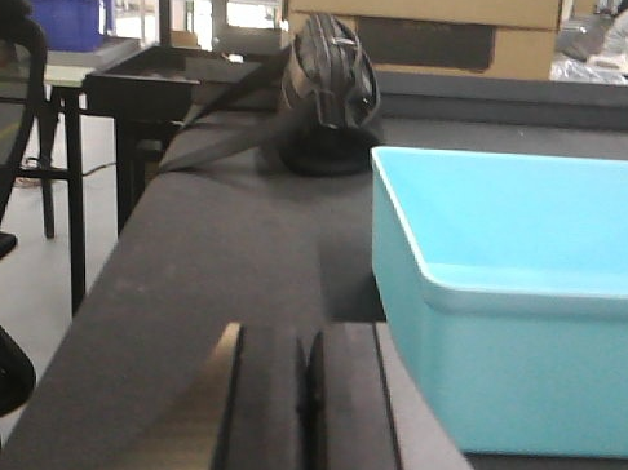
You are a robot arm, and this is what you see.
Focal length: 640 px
Operator: What's the z-distance of the black bag at [322, 96] from the camera, in cm?
Robot: Its depth is about 70.7 cm.
Operator: Need depth of the spot at [592, 442] from the camera. I need it in cm.
Robot: 34.9 cm or so.
Operator: I'd like to know the distance between the spot at [476, 351] and the black bag at [322, 96]. I need it in cm.
Robot: 45.0 cm or so.
Operator: How far off is the spot at [212, 255] from the spot at [592, 442], in cm?
Robot: Roughly 32.3 cm.
Operator: Between the spot at [155, 318] and the spot at [392, 106], how much farther out is the latter, in cm?
Robot: by 65.0 cm
Operator: I'd like to know which is nearer the camera: the spot at [212, 255] or the spot at [56, 10].
Robot: The spot at [212, 255] is nearer the lens.
Operator: Work out how far the spot at [476, 351] is from the camera's viewpoint. I need it in cm.
Robot: It's roughly 31.5 cm from the lens.
